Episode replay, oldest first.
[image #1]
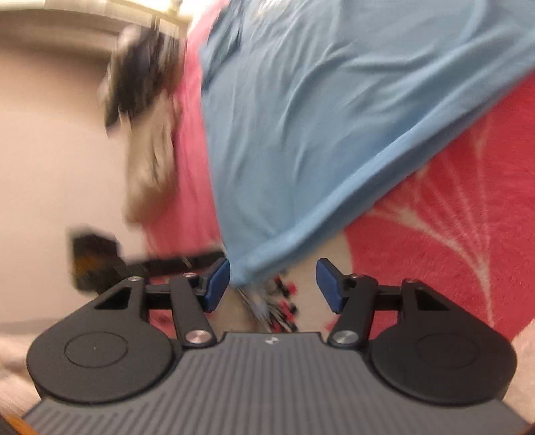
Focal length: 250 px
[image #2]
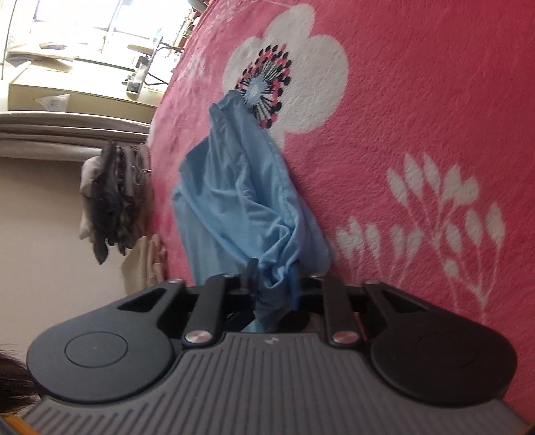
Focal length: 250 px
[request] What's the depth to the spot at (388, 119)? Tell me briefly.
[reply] 0.141 m, roughly.
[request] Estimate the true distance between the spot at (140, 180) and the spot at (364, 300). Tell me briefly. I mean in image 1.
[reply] Roughly 0.488 m.
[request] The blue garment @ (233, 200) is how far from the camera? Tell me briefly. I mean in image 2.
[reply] Maybe 0.215 m.
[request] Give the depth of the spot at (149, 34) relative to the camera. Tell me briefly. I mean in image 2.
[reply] Maybe 2.186 m.
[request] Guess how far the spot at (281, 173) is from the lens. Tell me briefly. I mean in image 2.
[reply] About 0.195 m.
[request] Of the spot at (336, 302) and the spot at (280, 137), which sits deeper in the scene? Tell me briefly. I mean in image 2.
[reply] The more distant is the spot at (280, 137).
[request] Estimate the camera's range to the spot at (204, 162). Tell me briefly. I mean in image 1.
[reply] It's about 0.369 m away.
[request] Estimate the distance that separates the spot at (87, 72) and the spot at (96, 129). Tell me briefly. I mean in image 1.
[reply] 0.492 m or so.
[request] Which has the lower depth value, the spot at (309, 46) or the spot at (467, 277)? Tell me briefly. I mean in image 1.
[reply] It's the spot at (467, 277).
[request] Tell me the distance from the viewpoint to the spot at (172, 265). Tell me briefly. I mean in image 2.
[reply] 0.437 m or so.
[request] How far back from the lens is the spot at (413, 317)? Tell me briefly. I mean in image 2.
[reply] Approximately 0.061 m.
